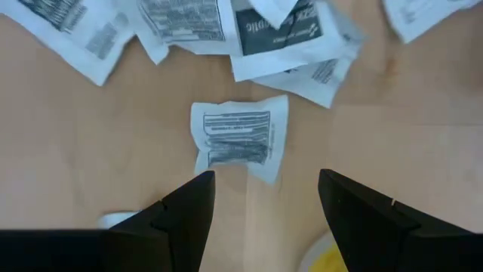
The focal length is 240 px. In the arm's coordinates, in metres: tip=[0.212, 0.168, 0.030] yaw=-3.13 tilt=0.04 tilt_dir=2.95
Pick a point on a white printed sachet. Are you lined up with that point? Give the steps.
White printed sachet: at (238, 128)
Where the gripper would land: (259, 151)
Gap right in the image ≈ -0.012 m
Gap up in the image ≈ 0.014 m
Image right, in the arm's axes = (cos(yaw), sin(yaw)) = (cos(-3.13), sin(-3.13)) = (-1.000, -0.012)
Image up, in the arm's axes = (-sin(yaw), cos(yaw)) = (0.012, -1.000)
Move = gap right × image right + gap up × image up = -0.012 × (-1.000, -0.012) + 0.014 × (0.012, -1.000) = (0.012, -0.014) m
Goal = tip + move = (0.212, 0.168) + (0.012, -0.014) = (0.224, 0.154) m
Length of the move = √(0.012² + (-0.014)²) = 0.018 m
Lined up (within 0.02 m)? 0.018 < 0.02, so yes
